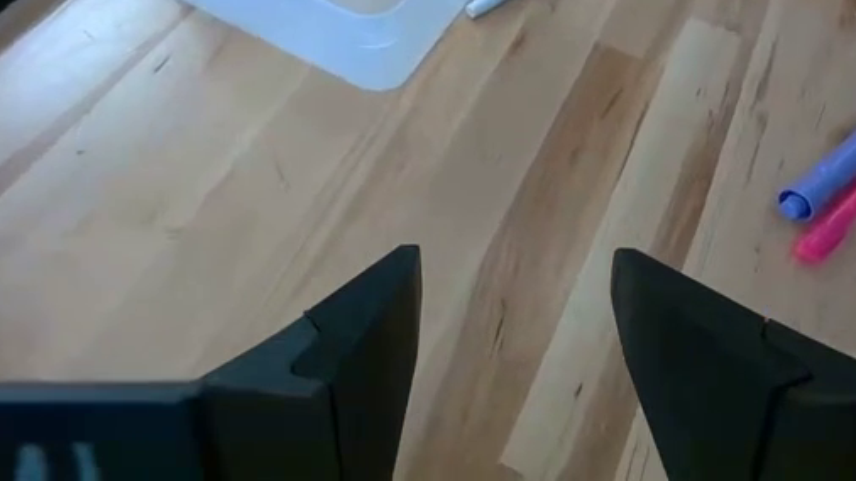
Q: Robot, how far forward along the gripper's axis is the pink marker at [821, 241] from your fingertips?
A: 14.1 cm
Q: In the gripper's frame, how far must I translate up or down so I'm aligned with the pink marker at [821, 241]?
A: 6.1 cm down
